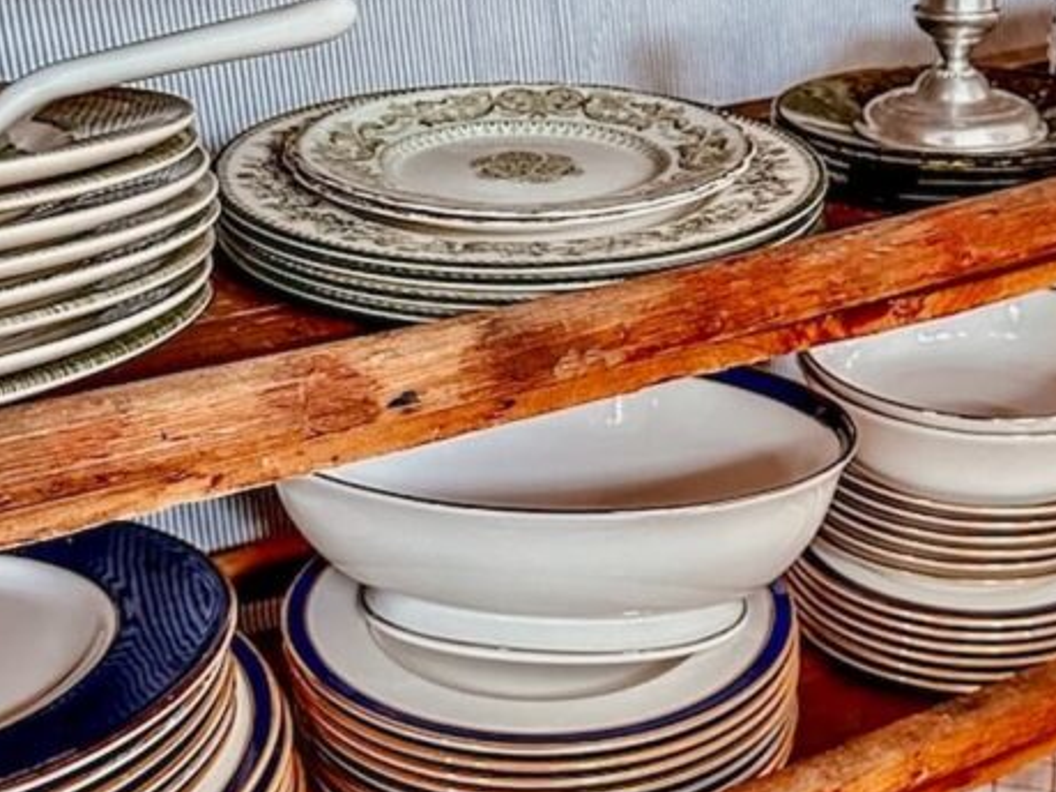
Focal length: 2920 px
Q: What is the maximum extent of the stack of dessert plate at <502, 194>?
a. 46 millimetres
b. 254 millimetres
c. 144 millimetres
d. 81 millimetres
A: b. 254 millimetres
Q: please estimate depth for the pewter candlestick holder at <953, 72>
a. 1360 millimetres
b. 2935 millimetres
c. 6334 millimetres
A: a. 1360 millimetres
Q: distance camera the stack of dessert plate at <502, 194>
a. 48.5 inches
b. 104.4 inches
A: a. 48.5 inches
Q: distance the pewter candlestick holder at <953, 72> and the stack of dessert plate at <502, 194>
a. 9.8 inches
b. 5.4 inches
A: a. 9.8 inches
